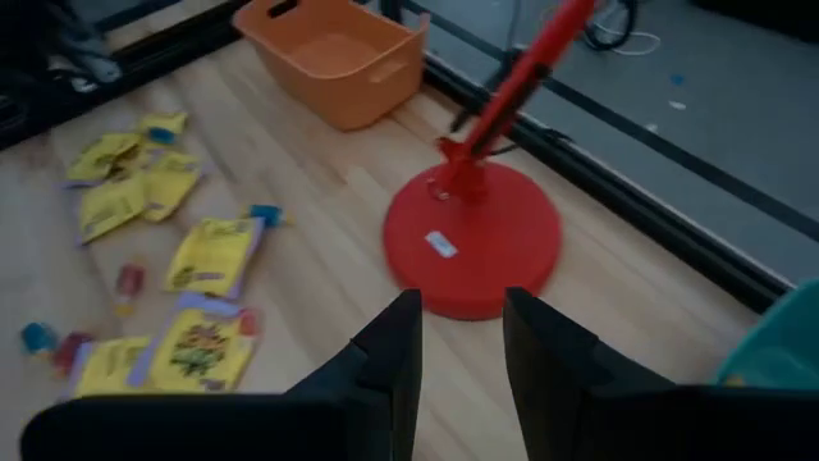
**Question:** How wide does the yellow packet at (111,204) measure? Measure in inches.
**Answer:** 2.7 in.

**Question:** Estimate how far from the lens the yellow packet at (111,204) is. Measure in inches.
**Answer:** 16.2 in.

